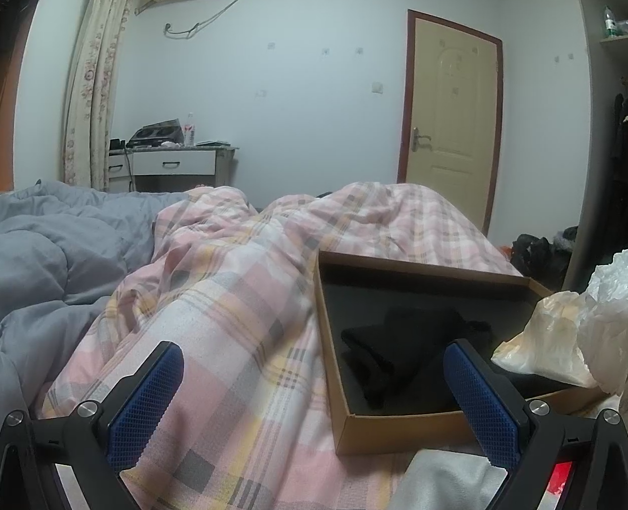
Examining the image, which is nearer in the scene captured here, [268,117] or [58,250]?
[58,250]

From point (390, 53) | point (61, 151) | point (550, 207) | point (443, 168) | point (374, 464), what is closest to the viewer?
point (374, 464)

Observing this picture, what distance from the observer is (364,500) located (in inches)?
4.42

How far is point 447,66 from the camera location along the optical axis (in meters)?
1.983

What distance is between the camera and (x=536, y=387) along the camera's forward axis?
0.514ft

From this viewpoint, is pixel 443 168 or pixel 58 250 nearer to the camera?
pixel 58 250

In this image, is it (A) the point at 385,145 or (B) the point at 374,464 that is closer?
(B) the point at 374,464

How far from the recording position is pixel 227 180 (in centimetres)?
210.9

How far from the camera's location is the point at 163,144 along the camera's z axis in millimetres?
1737

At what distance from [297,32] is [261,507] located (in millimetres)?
2519

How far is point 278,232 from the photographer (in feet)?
1.062

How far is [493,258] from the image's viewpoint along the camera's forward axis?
0.587 meters

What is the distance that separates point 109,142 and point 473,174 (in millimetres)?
2802

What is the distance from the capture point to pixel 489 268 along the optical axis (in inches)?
19.31

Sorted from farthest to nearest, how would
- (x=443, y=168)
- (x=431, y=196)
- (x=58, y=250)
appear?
(x=443, y=168)
(x=431, y=196)
(x=58, y=250)

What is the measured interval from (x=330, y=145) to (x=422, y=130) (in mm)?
745

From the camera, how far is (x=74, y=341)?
20.6 cm

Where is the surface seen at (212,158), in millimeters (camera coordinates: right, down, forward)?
(-623, -592, 1747)

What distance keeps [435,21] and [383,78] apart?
763mm

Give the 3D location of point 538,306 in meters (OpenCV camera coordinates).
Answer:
(0.160, 0.037, 0.175)

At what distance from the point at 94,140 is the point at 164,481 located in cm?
206.4

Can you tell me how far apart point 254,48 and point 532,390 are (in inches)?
96.98

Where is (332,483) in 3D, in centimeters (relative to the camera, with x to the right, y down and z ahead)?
(0.9, 11.2, 12.0)
